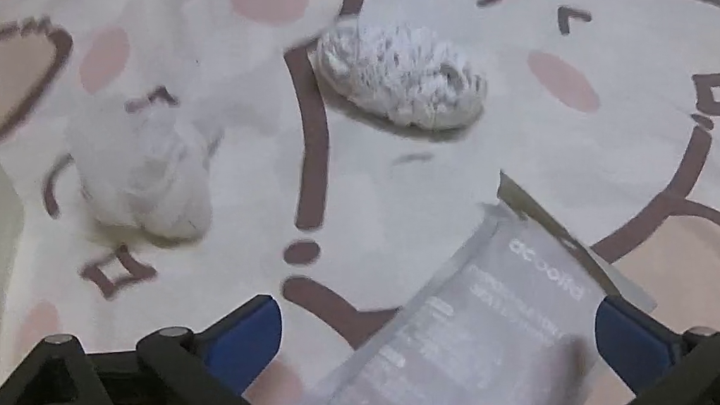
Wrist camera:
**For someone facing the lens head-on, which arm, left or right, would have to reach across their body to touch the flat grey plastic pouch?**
right

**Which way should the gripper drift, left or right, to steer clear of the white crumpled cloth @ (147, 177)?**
right

